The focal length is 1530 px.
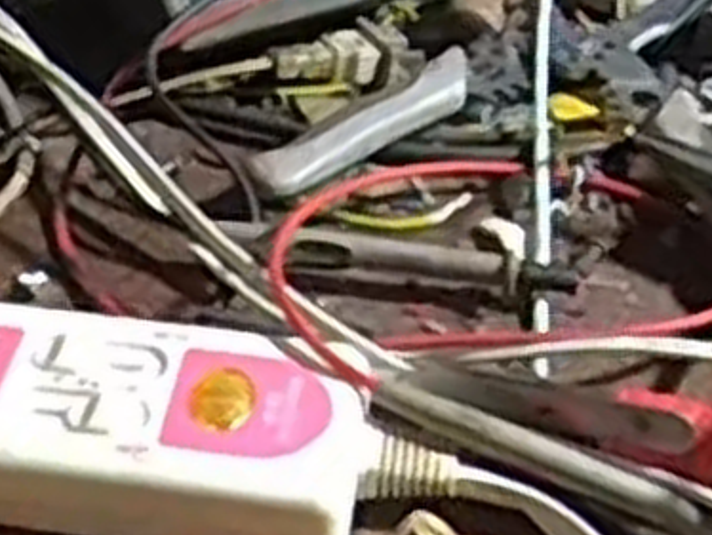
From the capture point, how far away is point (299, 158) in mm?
472

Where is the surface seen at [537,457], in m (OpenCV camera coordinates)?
(0.043, 0.045, 0.377)

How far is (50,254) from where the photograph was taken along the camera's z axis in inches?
17.80

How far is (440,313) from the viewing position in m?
0.444

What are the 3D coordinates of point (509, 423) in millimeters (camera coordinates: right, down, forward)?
(37, 37, 378)

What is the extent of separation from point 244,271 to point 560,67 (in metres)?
0.161

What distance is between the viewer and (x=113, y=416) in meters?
0.369

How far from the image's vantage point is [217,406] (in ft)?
1.226

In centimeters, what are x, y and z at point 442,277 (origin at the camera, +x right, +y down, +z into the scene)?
(2.5, 0.3, 44.6)

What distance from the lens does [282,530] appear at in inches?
14.14

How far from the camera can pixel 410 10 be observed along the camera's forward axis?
1.898 ft

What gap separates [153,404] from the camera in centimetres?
37.3

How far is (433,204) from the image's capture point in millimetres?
487

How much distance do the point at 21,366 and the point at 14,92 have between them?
0.562ft

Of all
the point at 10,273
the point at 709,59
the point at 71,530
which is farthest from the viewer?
the point at 709,59

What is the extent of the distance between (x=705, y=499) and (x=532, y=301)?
0.299 feet

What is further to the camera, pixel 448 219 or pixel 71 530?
pixel 448 219

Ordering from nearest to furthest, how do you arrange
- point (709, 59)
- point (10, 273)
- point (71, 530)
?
point (71, 530) → point (10, 273) → point (709, 59)

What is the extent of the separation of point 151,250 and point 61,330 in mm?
73

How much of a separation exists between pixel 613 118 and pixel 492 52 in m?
0.050

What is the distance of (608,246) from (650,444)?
0.349 ft

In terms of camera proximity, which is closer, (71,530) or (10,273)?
(71,530)
